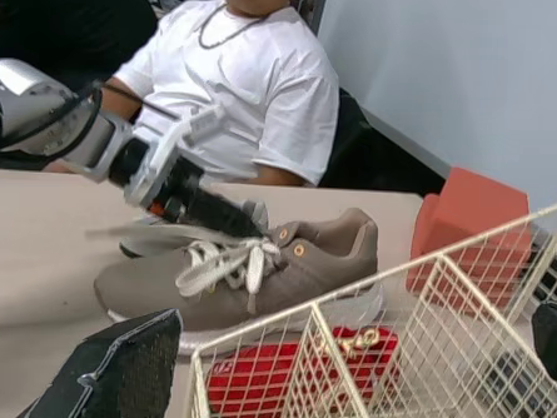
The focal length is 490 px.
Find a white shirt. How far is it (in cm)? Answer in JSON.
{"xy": [273, 79], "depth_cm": 89.7}
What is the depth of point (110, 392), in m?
0.069
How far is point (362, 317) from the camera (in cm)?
44.6
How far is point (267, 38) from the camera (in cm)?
90.0
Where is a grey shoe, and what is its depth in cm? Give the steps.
Position in the image: (223, 280)
Edges: (110, 316), (361, 211)
Size in the image = sqrt((361 - 110)**2 + (316 - 211)**2) = 272 px
True size ~ 23.2 cm
Distance from the camera = focal length * true size / size in the image = 490 * 23.2 / 272 = 41.8 cm
